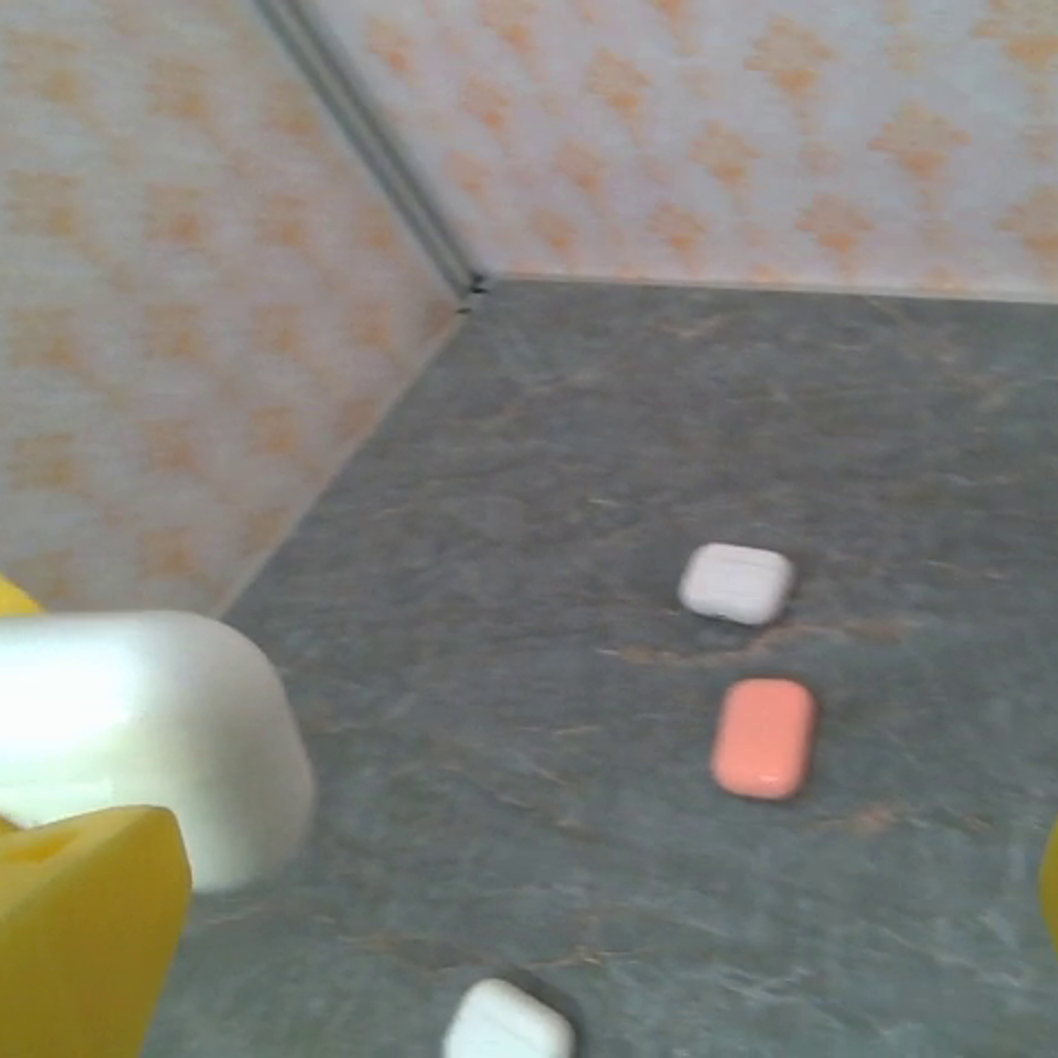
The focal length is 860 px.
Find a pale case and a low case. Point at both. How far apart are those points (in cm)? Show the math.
Pale case: at (737, 583), depth ~ 48.1 cm
Low case: at (508, 1021), depth ~ 38.9 cm
Gap across the image ~ 22.6 cm
Depth gap = 48.1 - 38.9 = 9.2 cm
Total distance = sqrt(gap across the image**2 + depth gap**2) = sqrt(22.6**2 + 9.2**2) = 24.4 cm
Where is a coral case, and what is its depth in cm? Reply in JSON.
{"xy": [763, 737], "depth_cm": 41.8}
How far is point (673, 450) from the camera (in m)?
0.597
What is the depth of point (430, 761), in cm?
52.1
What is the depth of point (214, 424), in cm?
76.2
